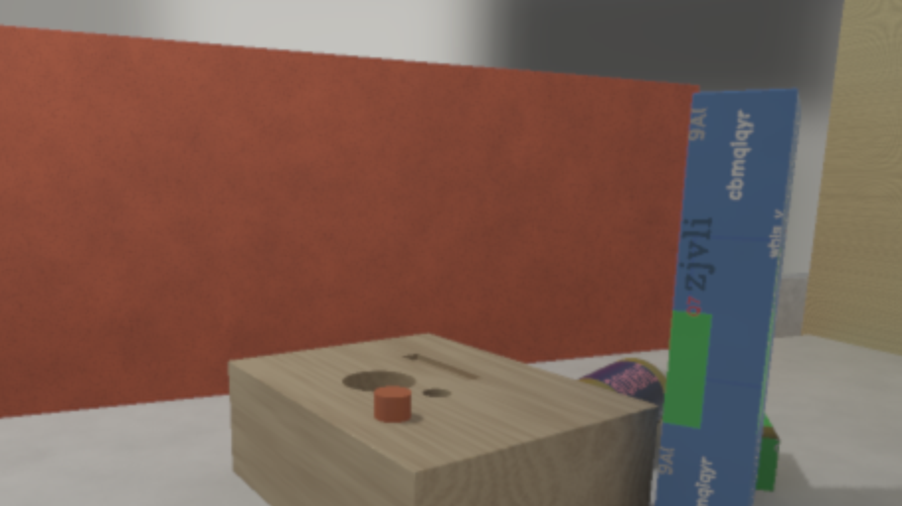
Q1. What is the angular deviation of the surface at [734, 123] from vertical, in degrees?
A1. 0 deg

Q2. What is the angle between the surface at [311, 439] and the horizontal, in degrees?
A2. 90 deg

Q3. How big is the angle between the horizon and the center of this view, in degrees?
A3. 6 deg

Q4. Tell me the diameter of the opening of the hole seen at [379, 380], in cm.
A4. 4 centimeters

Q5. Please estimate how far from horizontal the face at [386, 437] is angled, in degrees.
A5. 0 deg

